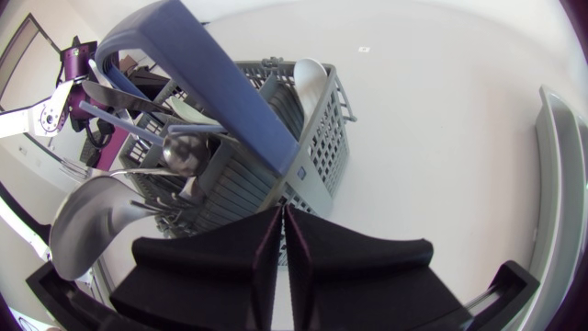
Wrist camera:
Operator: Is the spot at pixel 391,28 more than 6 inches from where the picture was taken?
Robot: Yes
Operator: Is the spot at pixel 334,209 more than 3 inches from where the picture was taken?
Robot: Yes
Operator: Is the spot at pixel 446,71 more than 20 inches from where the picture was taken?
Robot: No
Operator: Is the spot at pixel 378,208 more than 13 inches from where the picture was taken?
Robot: No
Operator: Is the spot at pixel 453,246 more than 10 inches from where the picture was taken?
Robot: No
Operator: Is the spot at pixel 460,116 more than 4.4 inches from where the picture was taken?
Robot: Yes
